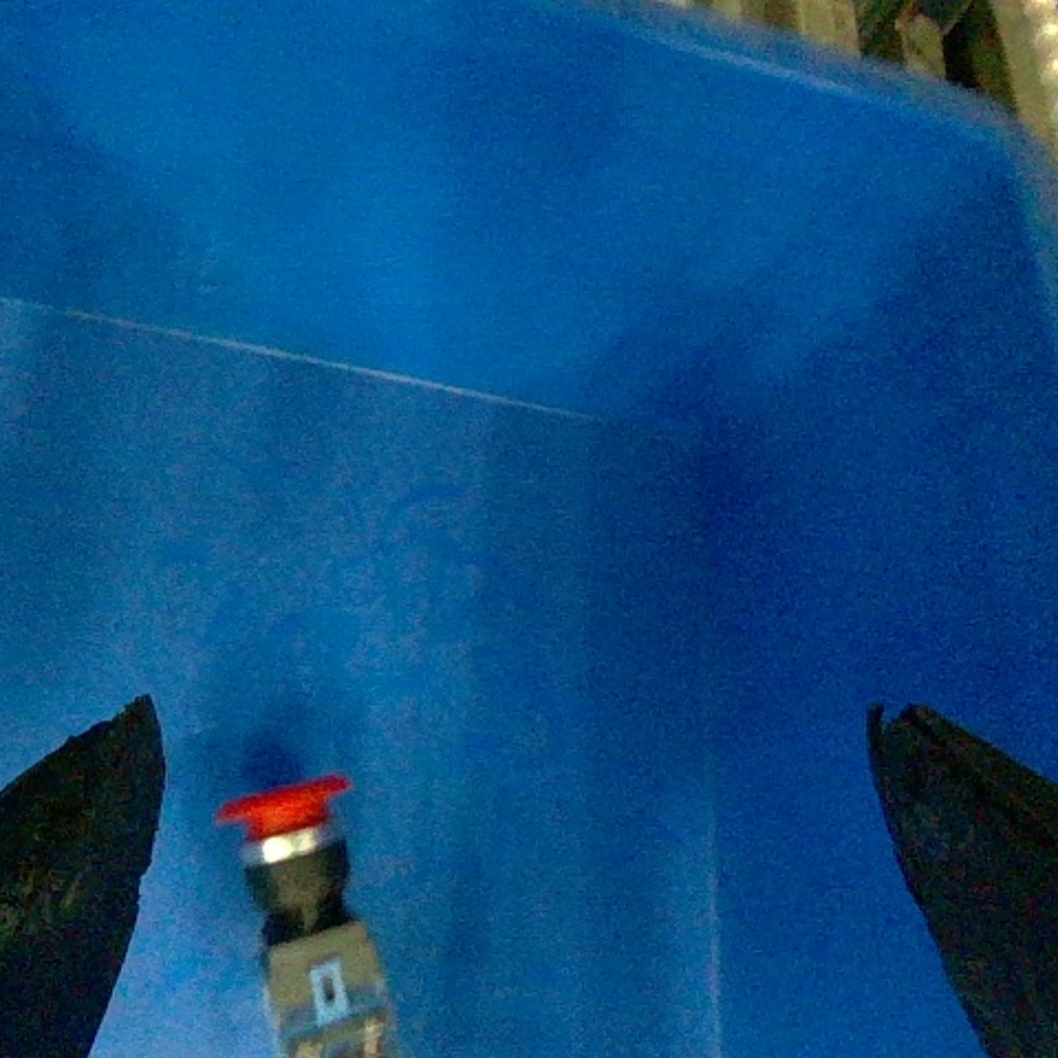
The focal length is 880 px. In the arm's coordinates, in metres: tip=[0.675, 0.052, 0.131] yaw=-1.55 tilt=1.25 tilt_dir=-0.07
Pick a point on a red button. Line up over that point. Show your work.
Red button: at (283, 807)
Going straight down, the gripper lands at: (294, 1039)
Error right in the picture ~ -0.011 m
Error up in the picture ~ 0.054 m
Picture right, in the arm's axes = (cos(yaw), sin(yaw)) = (cos(-1.55), sin(-1.55)) = (0.021, -1.000)
Picture up, in the arm's axes = (-sin(yaw), cos(yaw)) = (1.000, 0.021)
Move = error right * picture right + error up * picture up = -0.011 * (0.021, -1.000) + 0.054 * (1.000, 0.021) = (0.054, 0.012) m
New position = tip + move = (0.675, 0.052) + (0.054, 0.012) = (0.729, 0.064) m
Length of the move = sqrt(0.054**2 + 0.012**2) = 0.055 m
Lined up before the move (within 0.02 m)? 0.055 >= 0.02, so no
